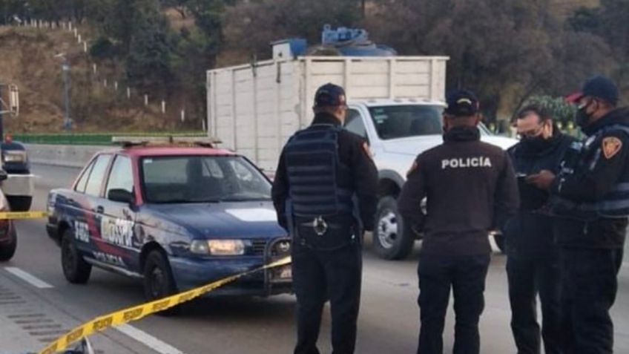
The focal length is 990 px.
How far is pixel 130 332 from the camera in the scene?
8273mm

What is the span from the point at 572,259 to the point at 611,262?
0.22 meters

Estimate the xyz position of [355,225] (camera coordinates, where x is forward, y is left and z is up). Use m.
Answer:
(6.17, -0.26, -0.30)

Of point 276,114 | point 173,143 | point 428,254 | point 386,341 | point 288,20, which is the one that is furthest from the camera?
point 288,20

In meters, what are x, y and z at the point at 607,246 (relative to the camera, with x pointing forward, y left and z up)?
(5.84, -1.72, -0.41)

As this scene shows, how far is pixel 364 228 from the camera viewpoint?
6230 mm

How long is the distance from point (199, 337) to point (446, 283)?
2.94m

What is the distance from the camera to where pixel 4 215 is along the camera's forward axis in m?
11.8

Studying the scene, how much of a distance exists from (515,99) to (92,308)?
5601 centimetres

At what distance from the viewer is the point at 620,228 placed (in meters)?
5.89

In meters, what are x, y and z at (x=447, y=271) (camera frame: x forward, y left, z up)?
(5.75, -0.77, -0.54)

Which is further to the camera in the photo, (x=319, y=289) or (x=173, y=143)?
(x=173, y=143)

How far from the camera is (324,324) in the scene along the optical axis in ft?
28.0

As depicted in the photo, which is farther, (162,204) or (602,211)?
(162,204)

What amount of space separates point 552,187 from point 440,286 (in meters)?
0.98

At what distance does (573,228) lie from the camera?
5.93 m

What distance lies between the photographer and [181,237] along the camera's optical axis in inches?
332

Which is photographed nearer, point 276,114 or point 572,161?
point 572,161

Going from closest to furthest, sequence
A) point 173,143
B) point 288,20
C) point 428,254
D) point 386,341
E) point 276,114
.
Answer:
point 428,254 → point 386,341 → point 173,143 → point 276,114 → point 288,20

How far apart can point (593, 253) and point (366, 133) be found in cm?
752

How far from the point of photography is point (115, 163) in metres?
10.1

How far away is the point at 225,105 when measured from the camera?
18.4 m

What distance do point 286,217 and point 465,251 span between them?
4.32ft
